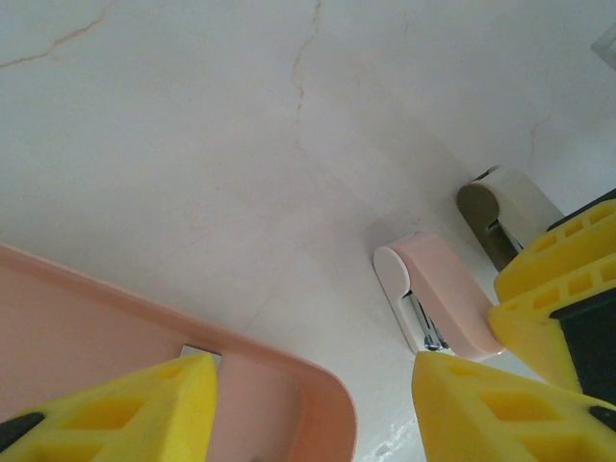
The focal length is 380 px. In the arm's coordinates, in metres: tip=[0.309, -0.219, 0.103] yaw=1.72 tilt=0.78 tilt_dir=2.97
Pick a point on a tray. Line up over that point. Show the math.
Tray: at (97, 308)
Spot straight below the gripper: (275, 362)
Error right in the image ≈ -0.069 m
Error up in the image ≈ 0.020 m
Image right, in the arm's axes = (cos(yaw), sin(yaw)) = (cos(1.72), sin(1.72)) = (-0.149, 0.989)
Image up, in the arm's axes = (-sin(yaw), cos(yaw)) = (-0.989, -0.149)
Move = error right × image right + error up × image up = -0.069 × (-0.149, 0.989) + 0.020 × (-0.989, -0.149) = (-0.009, -0.071) m
New position = tip + move = (0.309, -0.219) + (-0.009, -0.071) = (0.300, -0.290) m
Distance to move = √((-0.009)² + (-0.071)²) = 0.072 m
Lined up before moving (within 0.02 m)? 0.072 ≥ 0.02, so no
